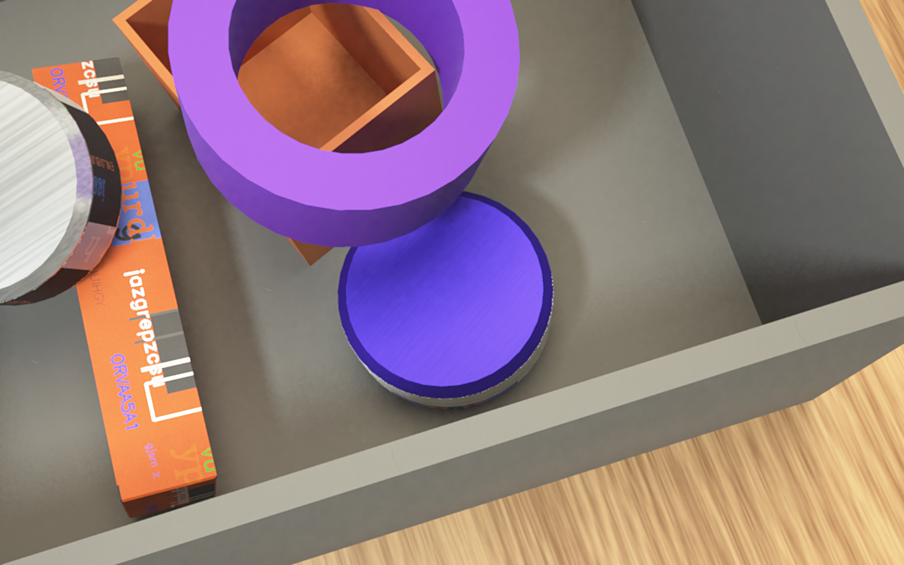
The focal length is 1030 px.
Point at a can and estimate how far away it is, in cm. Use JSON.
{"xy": [450, 305], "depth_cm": 39.8}
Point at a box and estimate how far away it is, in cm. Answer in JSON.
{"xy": [137, 321], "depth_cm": 39.4}
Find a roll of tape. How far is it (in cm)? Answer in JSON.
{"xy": [332, 181], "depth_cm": 32.1}
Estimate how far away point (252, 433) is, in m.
0.426
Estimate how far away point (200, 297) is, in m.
0.443
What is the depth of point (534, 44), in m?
0.465
